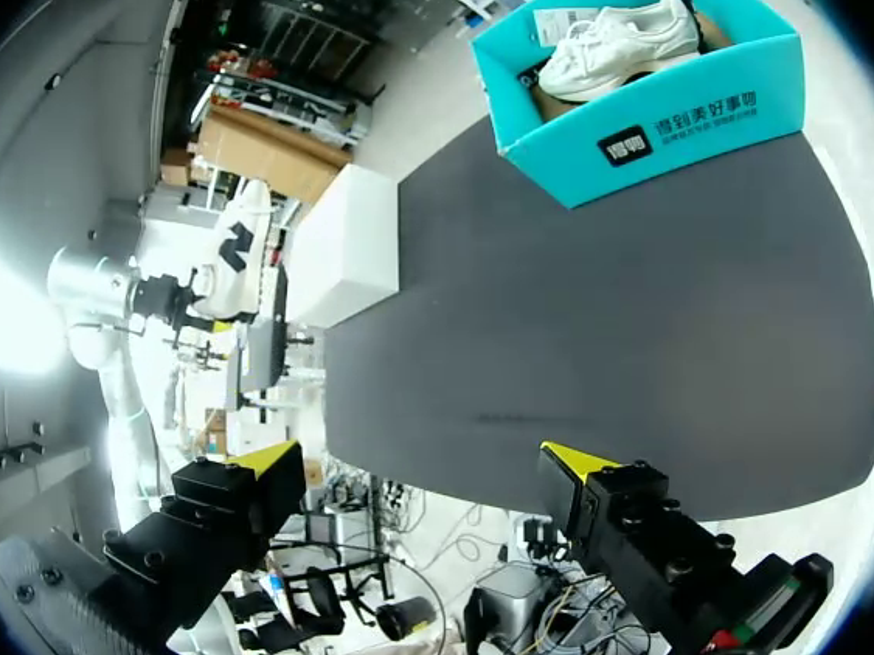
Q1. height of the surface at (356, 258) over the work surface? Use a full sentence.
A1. Relative to the work surface, the height of the surface at (356, 258) is 106 millimetres.

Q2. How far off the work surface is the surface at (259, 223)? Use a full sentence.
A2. Measured up from the work surface, the surface at (259, 223) is at 316 millimetres.

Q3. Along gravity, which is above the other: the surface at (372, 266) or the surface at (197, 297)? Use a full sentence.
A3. The one that's higher is the surface at (197, 297).

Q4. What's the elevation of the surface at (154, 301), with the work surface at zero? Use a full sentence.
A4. Measured up from the work surface, the surface at (154, 301) is at 480 millimetres.

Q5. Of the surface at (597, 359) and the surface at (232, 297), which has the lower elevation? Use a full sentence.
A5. Of the surface at (597, 359) and the surface at (232, 297), the surface at (597, 359) is lower.

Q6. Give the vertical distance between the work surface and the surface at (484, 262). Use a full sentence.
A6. The surface at (484, 262) is 0 millimetres above the work surface.

